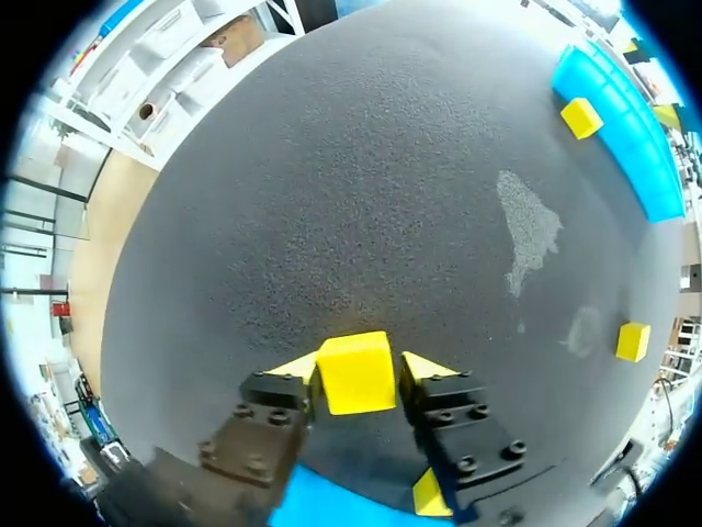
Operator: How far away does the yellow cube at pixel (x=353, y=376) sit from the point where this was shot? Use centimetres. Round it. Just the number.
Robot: 9
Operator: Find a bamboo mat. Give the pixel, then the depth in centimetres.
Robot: not in frame
